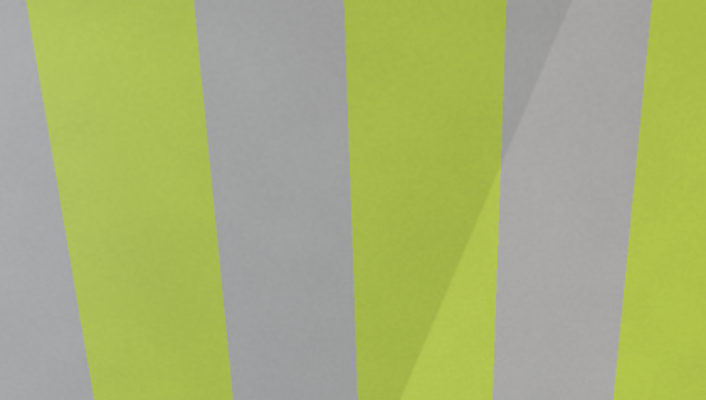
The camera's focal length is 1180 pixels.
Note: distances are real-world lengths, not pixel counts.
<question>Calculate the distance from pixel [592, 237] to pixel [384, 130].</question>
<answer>4 cm</answer>
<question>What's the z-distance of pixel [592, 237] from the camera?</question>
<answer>18 cm</answer>
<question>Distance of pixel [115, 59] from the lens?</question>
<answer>17 cm</answer>
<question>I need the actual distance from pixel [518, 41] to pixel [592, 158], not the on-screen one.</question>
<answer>2 cm</answer>
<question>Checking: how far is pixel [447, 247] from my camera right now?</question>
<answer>19 cm</answer>
